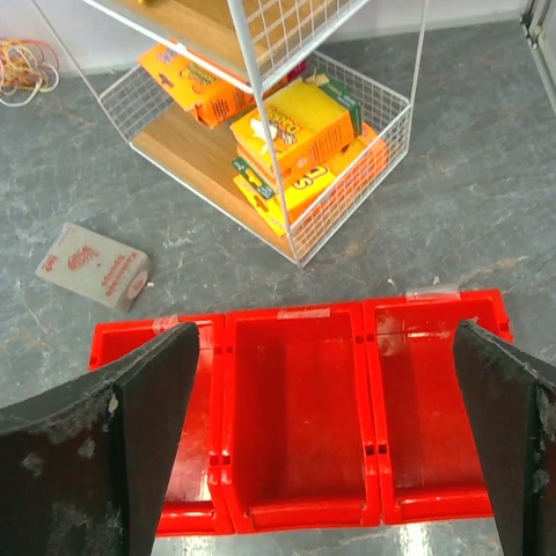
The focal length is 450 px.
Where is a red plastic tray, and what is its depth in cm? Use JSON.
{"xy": [431, 480], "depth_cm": 40.2}
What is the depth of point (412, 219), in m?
0.510
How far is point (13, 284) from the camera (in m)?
0.520
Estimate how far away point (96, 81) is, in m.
0.646
